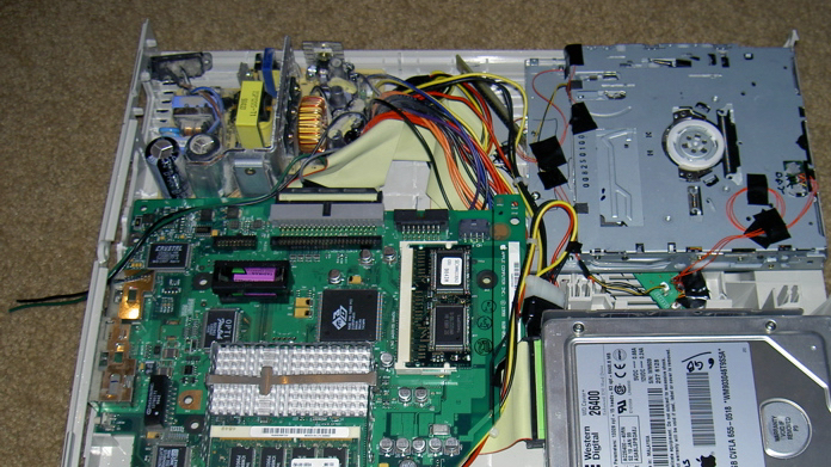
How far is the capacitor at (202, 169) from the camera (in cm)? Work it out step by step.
Endpoints: (203, 132), (206, 197)
Physical size ≈ 3.6 cm
Apparent size = √((206 − 203)² + (197 − 132)²) = 65 px
Focal length ≈ 1080 px
Depth = focal length × physical size / apparent size = 1080 × 3.6 / 65 = 59.8 cm
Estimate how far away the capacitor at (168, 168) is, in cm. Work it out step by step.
Endpoints: (160, 136), (173, 198)
Physical size ≈ 3.4 cm
Apparent size = √((173 − 160)² + (198 − 136)²) = 63 px
Depth = focal length × physical size / apparent size = 1080 × 3.4 / 63 = 58.3 cm
